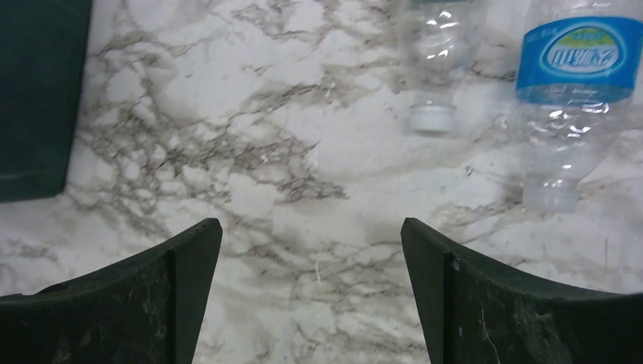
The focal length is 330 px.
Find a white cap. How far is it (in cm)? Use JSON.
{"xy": [431, 117], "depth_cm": 24.3}
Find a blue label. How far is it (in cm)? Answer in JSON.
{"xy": [581, 51], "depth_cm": 19.0}
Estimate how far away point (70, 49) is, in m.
0.371
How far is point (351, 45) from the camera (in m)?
0.293
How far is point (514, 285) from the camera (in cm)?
7.4
